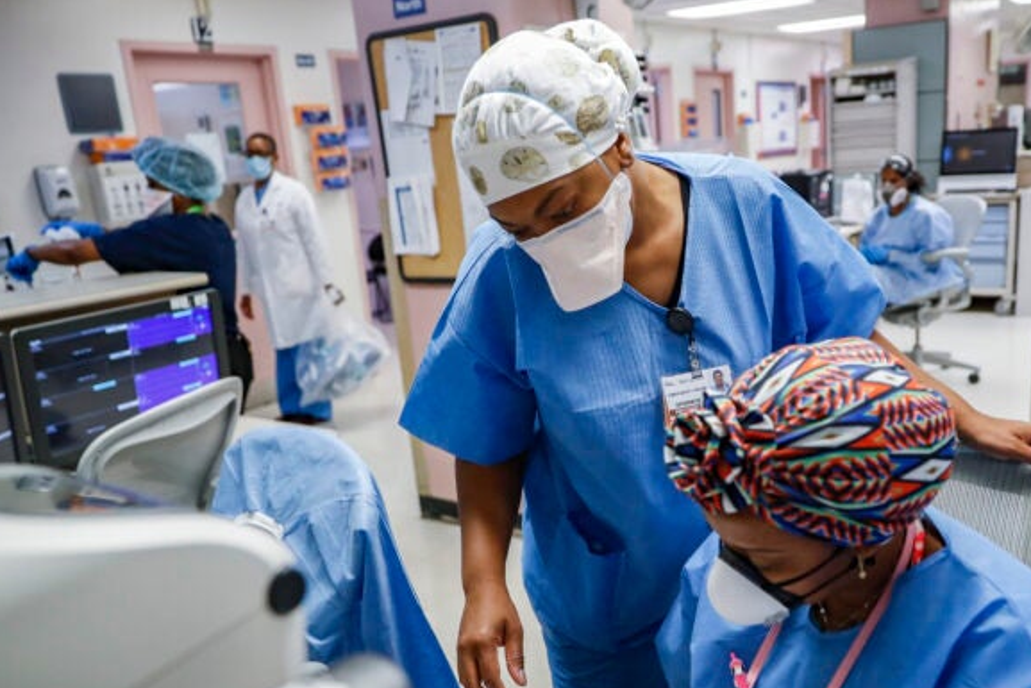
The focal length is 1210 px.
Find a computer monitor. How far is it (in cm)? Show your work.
Pixel: (115, 369)
Edge pixels: (25, 410), (220, 318)
Apparent span = √((220 - 25)² + (410 - 318)²) = 216 px
Physical span ≈ 46.6 cm
Depth = focal length · physical span / apparent span = 1210 · 46.6 / 216 = 261.0 cm
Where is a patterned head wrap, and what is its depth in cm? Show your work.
Pixel: (819, 445)
Edge pixels: (665, 453), (955, 438)
Apparent span = √((955 - 665)² + (453 - 438)²) = 290 px
Physical span ≈ 26.3 cm
Depth = focal length · physical span / apparent span = 1210 · 26.3 / 290 = 109.7 cm
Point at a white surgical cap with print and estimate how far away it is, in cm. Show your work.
Pixel: (542, 106)
Edge pixels: (463, 172), (622, 40)
Apparent span = √((622 - 463)² + (172 - 40)²) = 207 px
Physical span ≈ 24.0 cm
Depth = focal length · physical span / apparent span = 1210 · 24.0 / 207 = 140.3 cm
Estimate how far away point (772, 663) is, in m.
1.250
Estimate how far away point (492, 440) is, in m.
1.594
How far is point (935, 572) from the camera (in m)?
1.161
